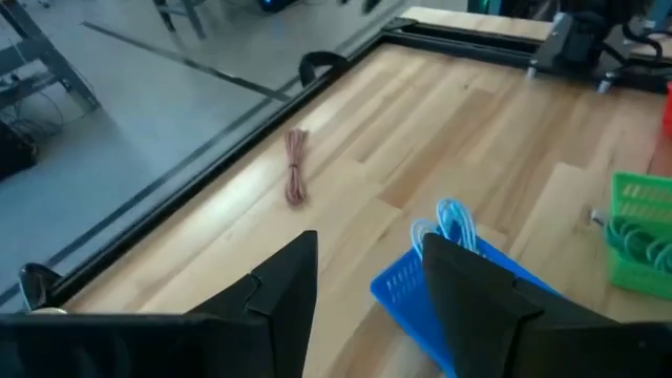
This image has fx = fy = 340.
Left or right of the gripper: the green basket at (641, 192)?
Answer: right
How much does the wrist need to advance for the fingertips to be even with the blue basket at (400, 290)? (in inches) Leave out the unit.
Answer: 7.7
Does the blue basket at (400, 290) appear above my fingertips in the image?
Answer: no
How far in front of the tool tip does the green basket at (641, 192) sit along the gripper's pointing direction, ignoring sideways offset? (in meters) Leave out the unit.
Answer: 0.238
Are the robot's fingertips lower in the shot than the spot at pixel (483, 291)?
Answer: no
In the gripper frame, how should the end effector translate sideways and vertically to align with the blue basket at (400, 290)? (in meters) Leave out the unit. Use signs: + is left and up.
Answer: (-0.052, -0.157)
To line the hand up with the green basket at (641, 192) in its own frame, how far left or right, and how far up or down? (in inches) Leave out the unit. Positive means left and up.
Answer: (-12.1, -2.6)
